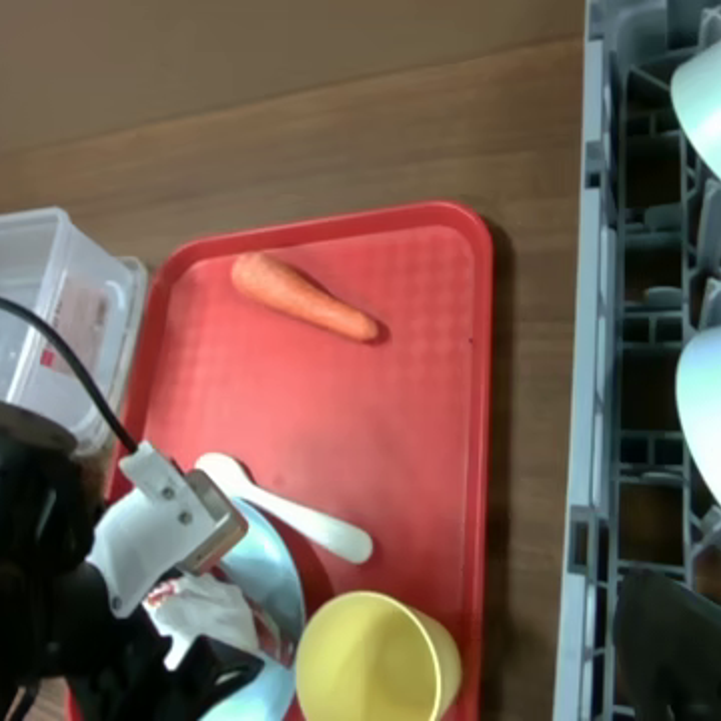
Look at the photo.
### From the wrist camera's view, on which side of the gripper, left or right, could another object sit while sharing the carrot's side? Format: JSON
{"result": "left"}

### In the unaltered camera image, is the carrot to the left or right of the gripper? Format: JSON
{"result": "left"}

